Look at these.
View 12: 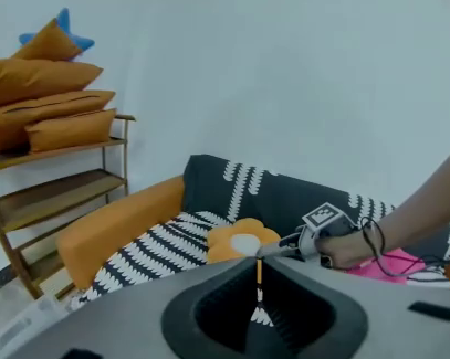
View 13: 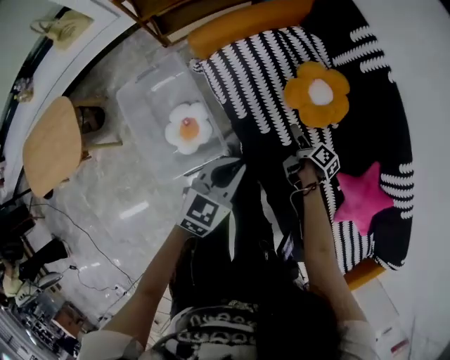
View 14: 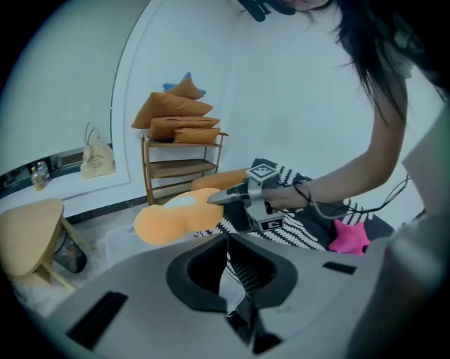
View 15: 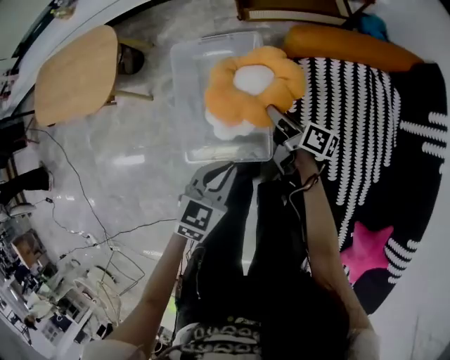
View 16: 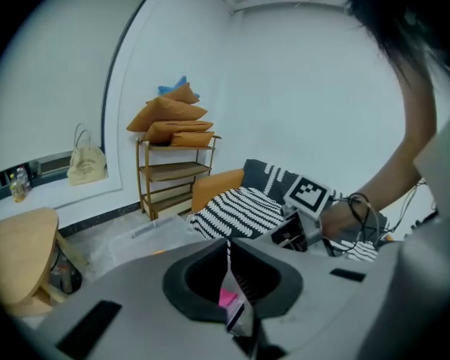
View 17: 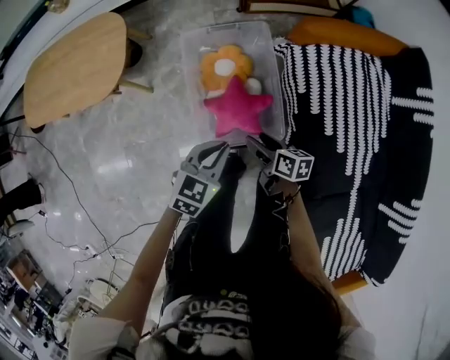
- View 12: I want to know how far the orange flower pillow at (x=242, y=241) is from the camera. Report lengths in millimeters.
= 606
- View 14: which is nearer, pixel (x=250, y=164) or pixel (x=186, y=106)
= pixel (x=186, y=106)
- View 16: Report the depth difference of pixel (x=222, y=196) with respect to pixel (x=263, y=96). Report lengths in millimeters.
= -147
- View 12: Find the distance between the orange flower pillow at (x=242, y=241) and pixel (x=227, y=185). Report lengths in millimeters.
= 278
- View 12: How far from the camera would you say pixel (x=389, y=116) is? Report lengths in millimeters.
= 512
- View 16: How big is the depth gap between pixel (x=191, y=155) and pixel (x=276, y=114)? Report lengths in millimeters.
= 334
